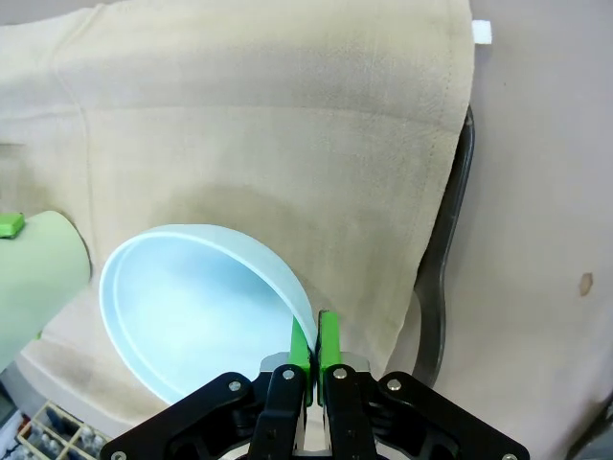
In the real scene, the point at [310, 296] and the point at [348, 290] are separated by two centimetres, point to point.
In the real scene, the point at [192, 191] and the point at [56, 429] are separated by three hundred fifty centimetres, point to point.
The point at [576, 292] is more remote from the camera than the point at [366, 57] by four centimetres.
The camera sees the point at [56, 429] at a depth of two hundred nineteen centimetres.
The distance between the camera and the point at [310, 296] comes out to eighteen centimetres.
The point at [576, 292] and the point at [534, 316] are three centimetres apart.
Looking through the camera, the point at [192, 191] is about seventeen centimetres away.
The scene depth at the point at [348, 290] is seventeen centimetres.
